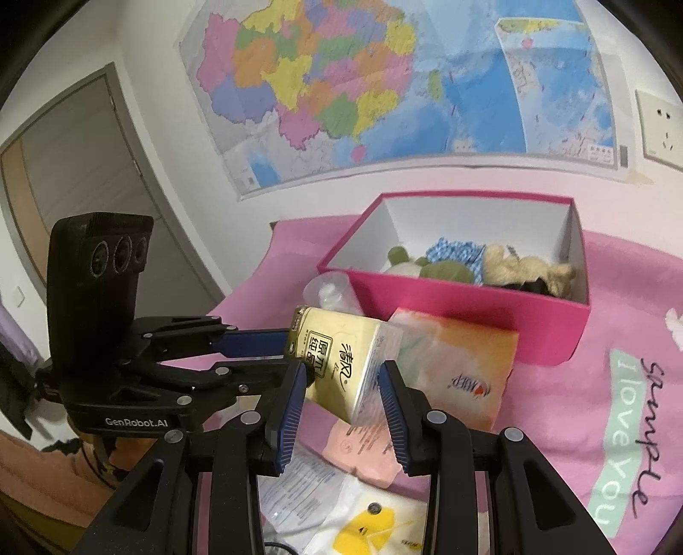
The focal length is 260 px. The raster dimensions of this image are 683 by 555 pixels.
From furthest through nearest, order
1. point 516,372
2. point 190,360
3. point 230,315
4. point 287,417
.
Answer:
point 230,315, point 190,360, point 516,372, point 287,417

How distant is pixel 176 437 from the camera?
0.203 ft

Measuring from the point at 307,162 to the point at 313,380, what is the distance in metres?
0.480

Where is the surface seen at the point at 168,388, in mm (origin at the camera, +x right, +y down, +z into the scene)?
(-83, 42, 100)

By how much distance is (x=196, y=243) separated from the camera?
1.310 m

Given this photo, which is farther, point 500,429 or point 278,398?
point 500,429

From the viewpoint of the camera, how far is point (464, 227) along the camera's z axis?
13.24 inches

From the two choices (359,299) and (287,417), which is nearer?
(287,417)

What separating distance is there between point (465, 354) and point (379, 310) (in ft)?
0.388

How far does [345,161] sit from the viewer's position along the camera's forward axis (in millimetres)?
427

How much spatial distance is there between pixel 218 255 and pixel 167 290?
1.199 feet

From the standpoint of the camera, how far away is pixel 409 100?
0.922ft

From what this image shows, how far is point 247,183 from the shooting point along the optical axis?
66.7 centimetres

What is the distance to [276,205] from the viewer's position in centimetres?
65.6

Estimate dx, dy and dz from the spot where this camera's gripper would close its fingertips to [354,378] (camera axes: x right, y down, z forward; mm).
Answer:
(4, -1, -12)

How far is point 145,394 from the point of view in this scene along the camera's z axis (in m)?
0.084

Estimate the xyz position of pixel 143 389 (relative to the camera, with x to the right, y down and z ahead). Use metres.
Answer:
(-0.087, 0.039, 0.085)

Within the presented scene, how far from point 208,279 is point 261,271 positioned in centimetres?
102.7

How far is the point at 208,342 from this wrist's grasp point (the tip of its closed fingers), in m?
0.100

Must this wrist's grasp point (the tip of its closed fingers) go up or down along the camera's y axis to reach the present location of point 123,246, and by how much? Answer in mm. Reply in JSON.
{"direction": "up", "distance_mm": 68}

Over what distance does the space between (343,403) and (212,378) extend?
0.208 feet

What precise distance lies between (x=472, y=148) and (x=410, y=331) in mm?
263

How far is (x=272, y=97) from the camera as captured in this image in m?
0.403

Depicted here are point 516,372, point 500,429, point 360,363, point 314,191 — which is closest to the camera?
point 360,363

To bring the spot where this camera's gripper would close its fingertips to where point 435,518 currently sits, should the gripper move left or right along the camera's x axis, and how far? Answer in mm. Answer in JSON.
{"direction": "right", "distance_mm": 19}

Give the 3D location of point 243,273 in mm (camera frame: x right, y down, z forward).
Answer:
(-469, -129, 1179)
